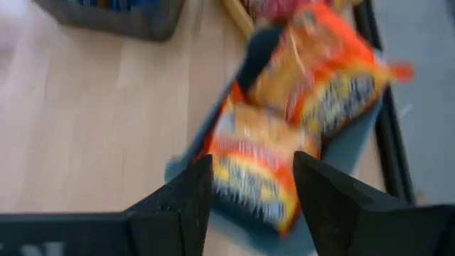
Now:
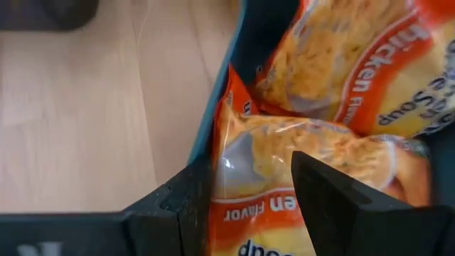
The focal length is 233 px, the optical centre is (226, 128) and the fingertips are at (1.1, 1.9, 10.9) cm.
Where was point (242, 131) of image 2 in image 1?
[232, 109]
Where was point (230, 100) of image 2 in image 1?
[231, 95]
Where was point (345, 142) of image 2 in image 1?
[281, 127]
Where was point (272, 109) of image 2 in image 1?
[251, 101]
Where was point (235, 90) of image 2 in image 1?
[234, 91]
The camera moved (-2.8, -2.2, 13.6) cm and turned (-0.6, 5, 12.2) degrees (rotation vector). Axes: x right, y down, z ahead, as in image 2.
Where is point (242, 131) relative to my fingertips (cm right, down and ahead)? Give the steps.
Match in image 1: (232, 109)
Lens distortion: small
Corrected for the turn = (232, 109) rotated by (0.6, -5, -12.2) degrees = (207, 108)
Parallax in x = 207 − 242 = -35 px
Pixels from centre = 207 − 226 = -19 px
Depth = (focal length × move right − pixels from centre × move ahead) ÷ parallax = (233 × (-2.8) − (-19) × 13.6) ÷ (-35) = (-652.4 − (-258.4)) ÷ (-35) = -394 ÷ (-35) = 11.3 cm
Right of the camera = (x − centre x) × depth ÷ focal length = (242 − 226) × 11.3 ÷ 233 = 0.8 cm
Down from the camera = (y − centre y) × depth ÷ focal length = (131 − 128) × 11.3 ÷ 233 = 0.1 cm
Offset = (right, down, depth) − fingertips = (0.8, 0.1, 11.3) − (1.1, 1.9, 10.9) = (-0.3, -1.8, 0.4) cm
Between the fingers? maybe
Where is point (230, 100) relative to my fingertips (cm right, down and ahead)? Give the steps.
Match in image 1: (231, 95)
Lens distortion: small
Corrected for the turn = (231, 95) rotated by (0.6, -5, -12.2) degrees = (203, 94)
Parallax in x = 203 − 230 = -27 px
Pixels from centre = 203 − 226 = -23 px
Depth = (focal length × move right − pixels from centre × move ahead) ÷ parallax = (233 × (-2.8) − (-23) × 13.6) ÷ (-27) = (-652.4 − (-312.8)) ÷ (-27) = -339.6 ÷ (-27) = 12.6 cm
Right of the camera = (x − centre x) × depth ÷ focal length = (230 − 226) × 12.6 ÷ 233 = 0.2 cm
Down from the camera = (y − centre y) × depth ÷ focal length = (100 − 128) × 12.6 ÷ 233 = -1.5 cm
Offset = (right, down, depth) − fingertips = (0.2, -1.5, 12.6) − (1.1, 1.9, 10.9) = (-0.9, -3.4, 1.7) cm
Between the fingers? no
